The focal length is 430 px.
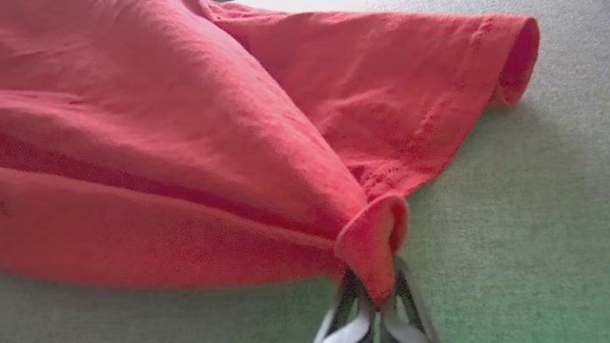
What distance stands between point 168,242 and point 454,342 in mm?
102

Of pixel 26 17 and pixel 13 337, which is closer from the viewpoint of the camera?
pixel 13 337

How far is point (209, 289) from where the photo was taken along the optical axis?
147 millimetres

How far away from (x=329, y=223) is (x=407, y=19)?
0.11 meters

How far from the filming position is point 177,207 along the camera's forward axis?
154mm

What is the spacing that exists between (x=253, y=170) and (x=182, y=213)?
31 millimetres

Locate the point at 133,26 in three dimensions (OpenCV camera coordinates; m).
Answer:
(-0.076, -0.065, 0.218)

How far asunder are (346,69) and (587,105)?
0.10m

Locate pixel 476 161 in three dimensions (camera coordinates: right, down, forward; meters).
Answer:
(0.064, -0.004, 0.154)

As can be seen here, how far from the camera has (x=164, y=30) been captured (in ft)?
0.67

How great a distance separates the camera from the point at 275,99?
165mm

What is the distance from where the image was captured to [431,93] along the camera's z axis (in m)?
0.17

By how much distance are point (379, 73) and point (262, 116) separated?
0.201 feet

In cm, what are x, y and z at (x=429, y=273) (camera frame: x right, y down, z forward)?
(3.8, 3.1, 12.7)

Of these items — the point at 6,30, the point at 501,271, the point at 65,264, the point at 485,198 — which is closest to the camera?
the point at 501,271

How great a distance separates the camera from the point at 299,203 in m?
0.13

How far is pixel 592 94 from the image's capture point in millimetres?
164

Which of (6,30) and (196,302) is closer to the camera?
(196,302)

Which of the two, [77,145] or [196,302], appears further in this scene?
[77,145]

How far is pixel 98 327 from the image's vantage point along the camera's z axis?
151 millimetres

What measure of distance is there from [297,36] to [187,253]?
0.12m

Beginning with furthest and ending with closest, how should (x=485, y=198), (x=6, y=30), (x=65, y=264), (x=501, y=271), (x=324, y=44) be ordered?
(x=6, y=30), (x=324, y=44), (x=65, y=264), (x=485, y=198), (x=501, y=271)

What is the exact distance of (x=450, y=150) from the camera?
157 millimetres
